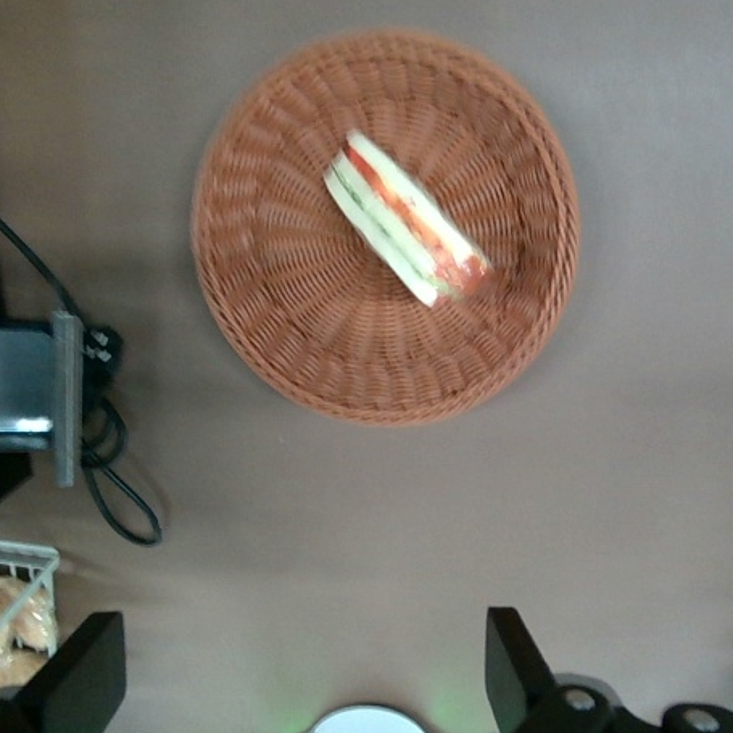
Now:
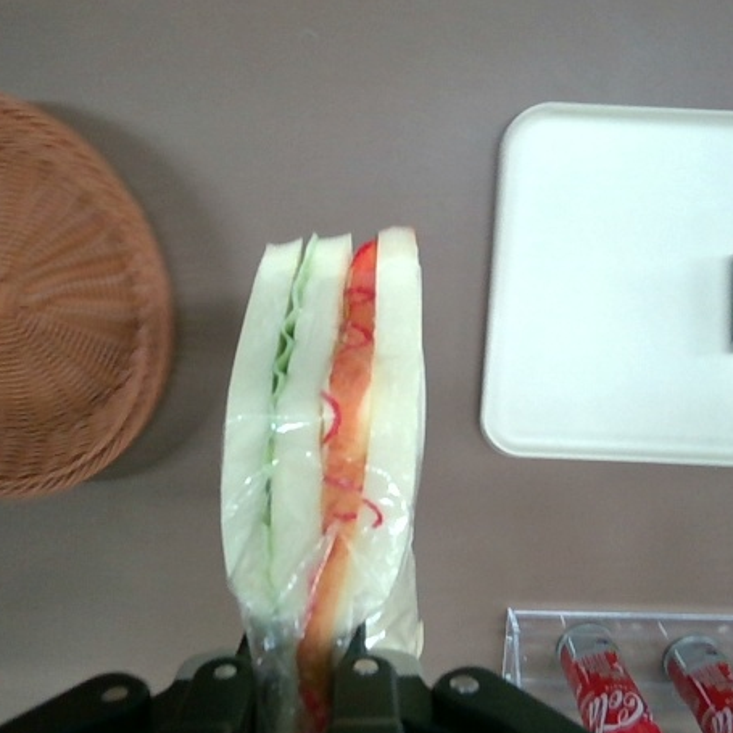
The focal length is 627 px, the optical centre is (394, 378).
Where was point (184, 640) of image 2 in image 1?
[486, 561]
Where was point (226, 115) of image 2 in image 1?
[623, 71]
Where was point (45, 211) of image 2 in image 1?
[443, 159]
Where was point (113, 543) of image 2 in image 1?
[438, 472]
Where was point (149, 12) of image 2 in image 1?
out of view
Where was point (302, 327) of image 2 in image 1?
out of view
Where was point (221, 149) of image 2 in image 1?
[612, 104]
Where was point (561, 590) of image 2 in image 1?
out of view
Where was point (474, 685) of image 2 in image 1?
on the gripper
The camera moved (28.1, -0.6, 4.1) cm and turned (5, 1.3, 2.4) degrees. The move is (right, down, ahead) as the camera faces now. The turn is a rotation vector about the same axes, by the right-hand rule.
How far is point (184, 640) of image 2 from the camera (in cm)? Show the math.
Same point in image 1: (486, 561)
Lens distortion: small
Without the rotation = (486, 561) rotated by (-5, -1.3, -2.4) degrees = (483, 617)
Disparity in x = 483 - 184 = 299 px
Pixels from centre = 483 - 394 = 89 px
Depth = (focal length * move right - pixels from centre * move ahead) / disparity = (627 * 28.1 - 89 * 4.1) / 299 = (17618.7 - 364.9) / 299 = 17253.8 / 299 = 57.7 cm
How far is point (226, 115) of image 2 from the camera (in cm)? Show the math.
Same point in image 1: (623, 71)
Lens distortion: small
Without the rotation = (623, 71) rotated by (-5, -1.3, -2.4) degrees = (587, 130)
Disparity in x = 587 - 226 = 361 px
Pixels from centre = 587 - 394 = 193 px
Depth = (focal length * move right - pixels from centre * move ahead) / disparity = (627 * 28.1 - 193 * 4.1) / 361 = (17618.7 - 791.3) / 361 = 16827.4 / 361 = 46.6 cm
